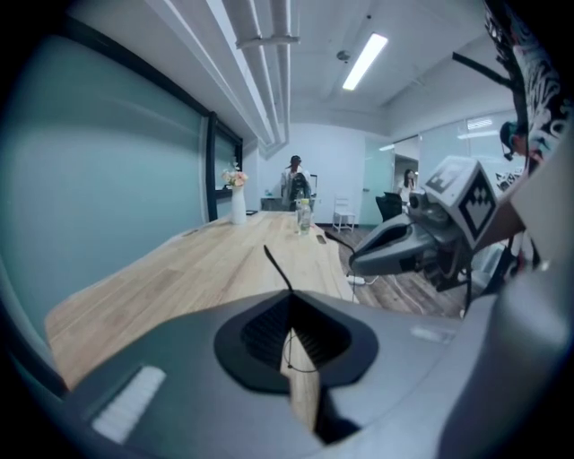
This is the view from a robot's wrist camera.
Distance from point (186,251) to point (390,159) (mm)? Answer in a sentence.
The real-world distance between point (390,159) and point (186,251) is approximately 4294 mm.
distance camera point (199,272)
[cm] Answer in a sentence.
The estimated depth of point (199,272) from the camera is 33.7 cm.
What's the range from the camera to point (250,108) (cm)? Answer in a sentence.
Point (250,108) is at a depth of 134.0 cm.
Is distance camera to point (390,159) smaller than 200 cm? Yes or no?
No
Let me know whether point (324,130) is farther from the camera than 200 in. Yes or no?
No
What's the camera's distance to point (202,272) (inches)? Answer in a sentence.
Point (202,272) lies at roughly 13.4 in from the camera.
